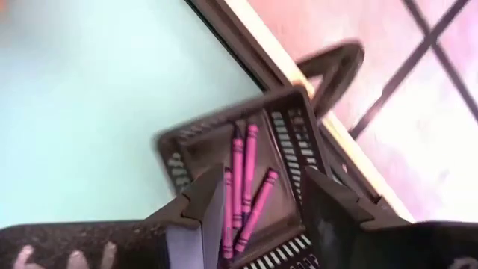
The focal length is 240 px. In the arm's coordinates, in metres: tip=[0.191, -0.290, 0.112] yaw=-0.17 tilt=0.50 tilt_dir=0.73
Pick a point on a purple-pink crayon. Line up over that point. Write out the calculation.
Purple-pink crayon: at (272, 175)
Going straight down, the gripper lands at: (210, 159)
Error right in the picture ≈ 0.055 m
Error up in the picture ≈ -0.015 m
Picture right, in the arm's axes = (cos(yaw), sin(yaw)) = (cos(-0.17), sin(-0.17)) = (0.986, -0.169)
Picture up, in the arm's axes = (-sin(yaw), cos(yaw)) = (0.169, 0.986)
Move = error right × picture right + error up × picture up = 0.055 × (0.986, -0.169) + (-0.015) × (0.169, 0.986) = (0.052, -0.024) m
Target = tip + move = (0.191, -0.290) + (0.052, -0.024) = (0.243, -0.314) m
Length of the move = √(0.052² + (-0.024)²) = 0.057 m
Lined up before moving (within 0.02 m)? 0.057 ≥ 0.02, so no
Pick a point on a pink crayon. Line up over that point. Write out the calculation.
Pink crayon: at (237, 143)
Going straight down, the gripper lands at: (210, 159)
Error right in the picture ≈ 0.021 m
Error up in the picture ≈ 0.015 m
Picture right, in the arm's axes = (cos(yaw), sin(yaw)) = (cos(-0.17), sin(-0.17)) = (0.986, -0.169)
Picture up, in the arm's axes = (-sin(yaw), cos(yaw)) = (0.169, 0.986)
Move = error right × picture right + error up × picture up = 0.021 × (0.986, -0.169) + 0.015 × (0.169, 0.986) = (0.023, 0.011) m
Target = tip + move = (0.191, -0.290) + (0.023, 0.011) = (0.214, -0.279) m
Length of the move = √(0.023² + 0.011²) = 0.025 m
Lined up before moving (within 0.02 m)? 0.025 ≥ 0.02, so no
